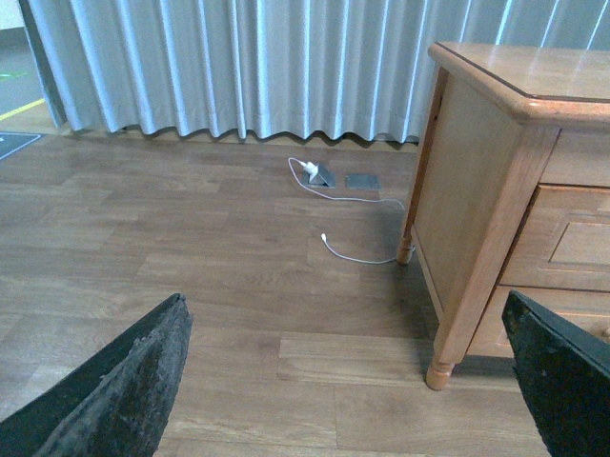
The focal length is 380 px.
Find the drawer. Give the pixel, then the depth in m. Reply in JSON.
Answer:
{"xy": [577, 243], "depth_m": 0.472}

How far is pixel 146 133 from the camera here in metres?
1.63

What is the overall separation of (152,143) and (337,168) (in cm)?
81.0

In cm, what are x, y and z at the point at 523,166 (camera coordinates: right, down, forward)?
(24.1, -7.5, 41.6)

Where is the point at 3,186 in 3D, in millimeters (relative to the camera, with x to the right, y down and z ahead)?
(-1019, -161, 1273)

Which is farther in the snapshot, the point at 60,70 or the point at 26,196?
the point at 60,70

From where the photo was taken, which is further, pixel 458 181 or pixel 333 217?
pixel 333 217

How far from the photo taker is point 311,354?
0.75 metres

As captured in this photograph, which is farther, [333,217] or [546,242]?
[333,217]

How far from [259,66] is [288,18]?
0.20m

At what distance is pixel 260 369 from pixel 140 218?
0.66 m

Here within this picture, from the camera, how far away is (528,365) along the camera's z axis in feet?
0.29

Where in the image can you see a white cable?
[353, 259]

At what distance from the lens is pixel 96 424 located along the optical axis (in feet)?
0.22

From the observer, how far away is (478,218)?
494 millimetres

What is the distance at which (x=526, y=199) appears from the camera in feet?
1.44

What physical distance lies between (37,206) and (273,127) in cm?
93.6

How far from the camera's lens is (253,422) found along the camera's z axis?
63.1 cm

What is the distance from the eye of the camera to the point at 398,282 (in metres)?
0.95

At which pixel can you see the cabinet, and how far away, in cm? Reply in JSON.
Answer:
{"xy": [477, 171], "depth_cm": 51.3}
